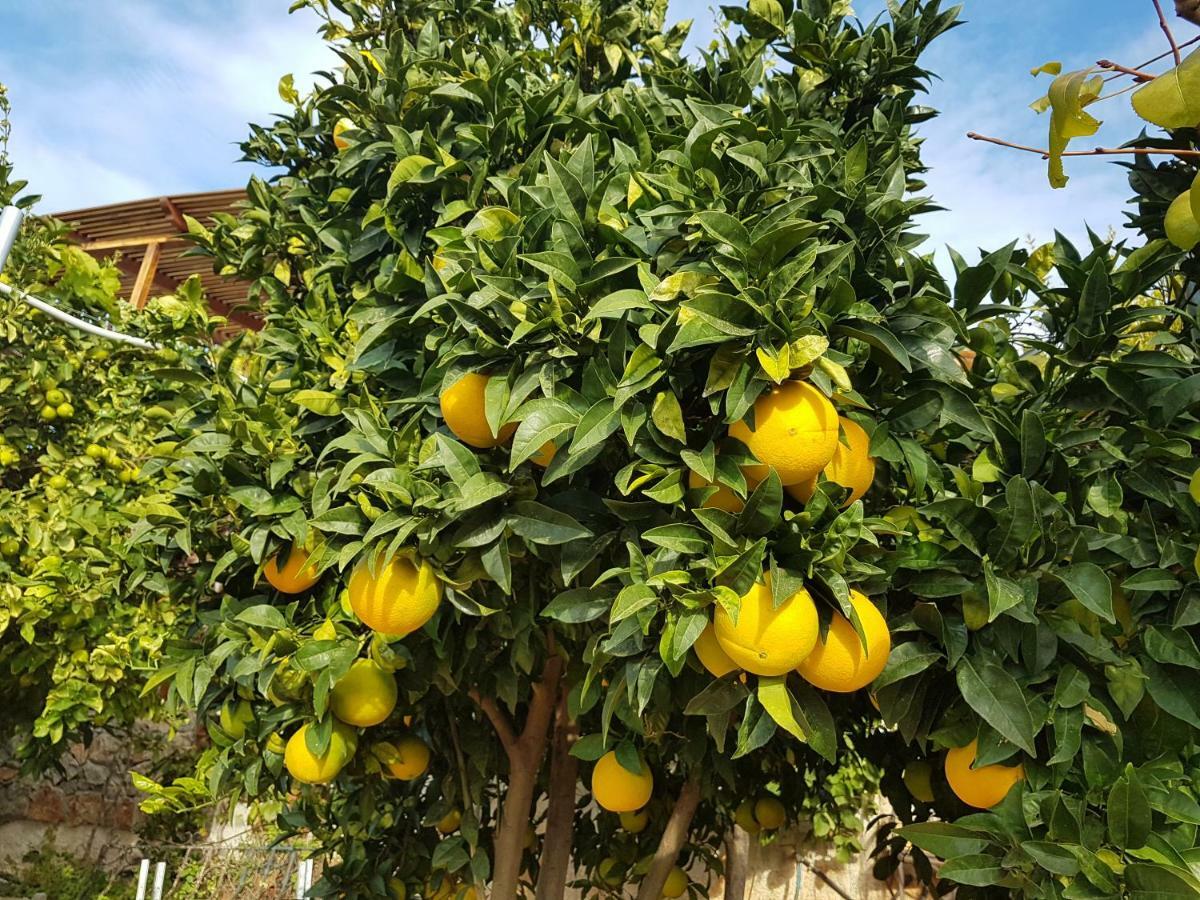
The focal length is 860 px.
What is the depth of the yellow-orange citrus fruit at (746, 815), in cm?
207.0
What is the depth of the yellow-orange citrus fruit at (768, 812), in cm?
204.2
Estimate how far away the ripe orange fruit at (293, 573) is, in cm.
148.4
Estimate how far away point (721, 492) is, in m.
1.08
